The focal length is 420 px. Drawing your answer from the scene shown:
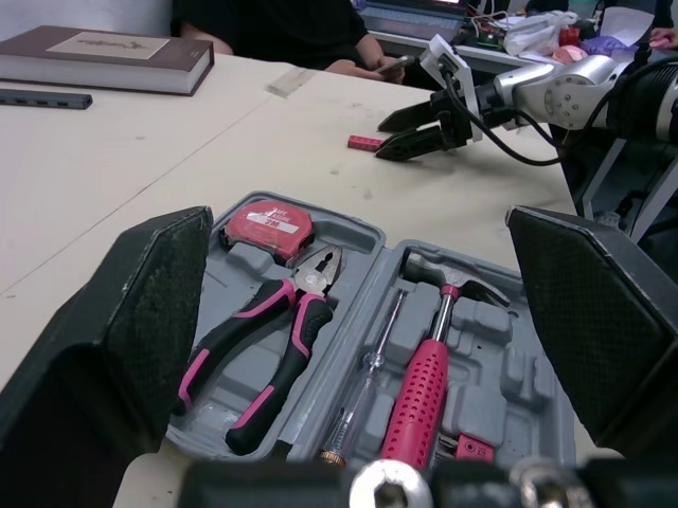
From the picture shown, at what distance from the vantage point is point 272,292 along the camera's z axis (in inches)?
9.84

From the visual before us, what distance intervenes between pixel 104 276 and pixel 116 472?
3.1 centimetres

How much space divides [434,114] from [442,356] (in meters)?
0.328

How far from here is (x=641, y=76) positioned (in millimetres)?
347

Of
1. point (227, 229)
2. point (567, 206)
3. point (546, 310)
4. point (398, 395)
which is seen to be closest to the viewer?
point (546, 310)

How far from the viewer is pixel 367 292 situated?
26.6 cm

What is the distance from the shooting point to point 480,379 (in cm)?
22.7

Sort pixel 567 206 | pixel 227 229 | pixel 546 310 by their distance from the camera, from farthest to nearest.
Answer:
pixel 567 206 > pixel 227 229 > pixel 546 310

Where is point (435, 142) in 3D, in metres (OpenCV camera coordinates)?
(0.104, -0.119, 0.451)

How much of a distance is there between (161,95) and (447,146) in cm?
41.5

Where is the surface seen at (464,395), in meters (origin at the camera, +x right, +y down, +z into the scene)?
(0.063, 0.073, 0.209)

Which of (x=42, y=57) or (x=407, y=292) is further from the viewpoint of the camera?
(x=42, y=57)

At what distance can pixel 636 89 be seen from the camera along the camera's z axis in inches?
13.69

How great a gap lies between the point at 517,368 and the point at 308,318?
0.121m

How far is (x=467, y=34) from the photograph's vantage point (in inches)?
51.42

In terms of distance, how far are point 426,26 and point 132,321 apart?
143.3cm

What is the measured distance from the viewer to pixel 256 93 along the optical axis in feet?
2.053

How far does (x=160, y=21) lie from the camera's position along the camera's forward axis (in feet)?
2.852

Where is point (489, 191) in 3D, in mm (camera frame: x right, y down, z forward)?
(156, -63, 429)

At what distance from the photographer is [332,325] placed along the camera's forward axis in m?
0.242

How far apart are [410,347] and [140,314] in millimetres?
191

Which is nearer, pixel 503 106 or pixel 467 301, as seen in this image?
pixel 467 301

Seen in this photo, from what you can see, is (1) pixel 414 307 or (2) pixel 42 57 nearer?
(1) pixel 414 307
